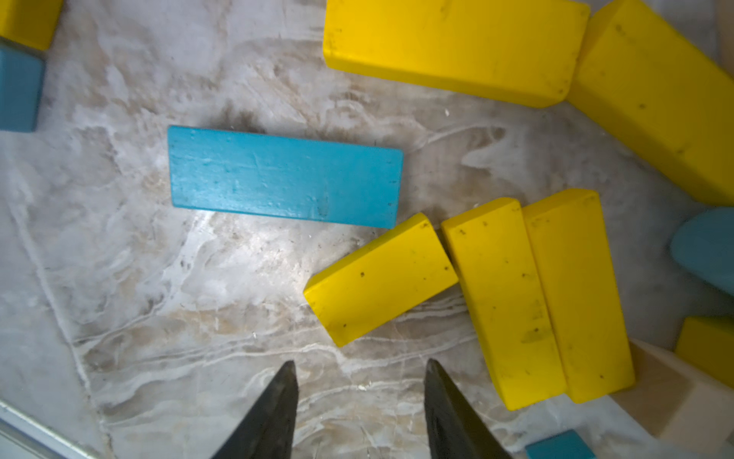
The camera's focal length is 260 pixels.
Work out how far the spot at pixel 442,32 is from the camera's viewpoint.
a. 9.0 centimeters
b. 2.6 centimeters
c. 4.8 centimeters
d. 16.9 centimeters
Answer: a
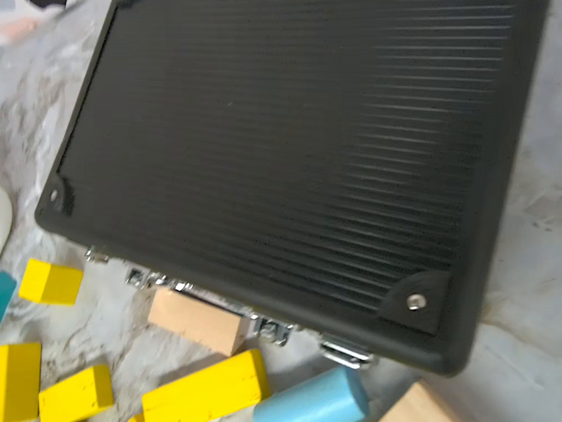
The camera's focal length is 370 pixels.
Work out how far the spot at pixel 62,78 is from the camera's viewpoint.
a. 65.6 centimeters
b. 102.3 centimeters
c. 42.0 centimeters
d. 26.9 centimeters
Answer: c
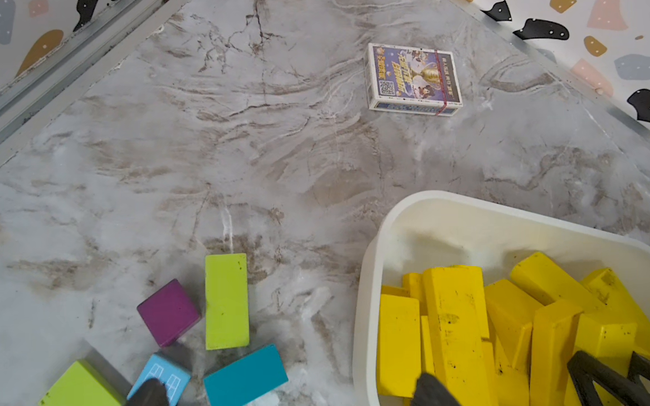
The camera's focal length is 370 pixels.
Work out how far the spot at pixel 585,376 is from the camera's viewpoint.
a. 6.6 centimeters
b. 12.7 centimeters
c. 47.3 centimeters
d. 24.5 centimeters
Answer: d
